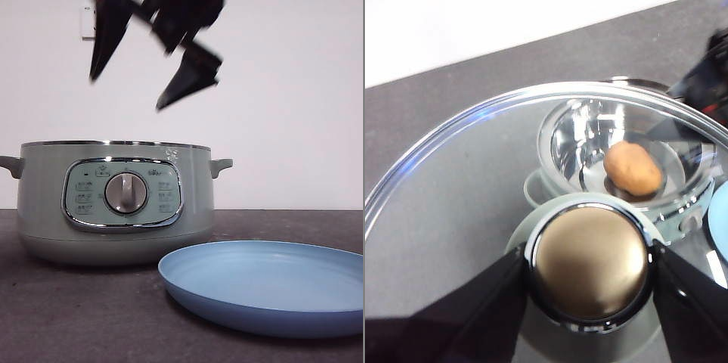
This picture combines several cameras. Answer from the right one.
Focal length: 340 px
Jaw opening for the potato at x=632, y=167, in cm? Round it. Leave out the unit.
8
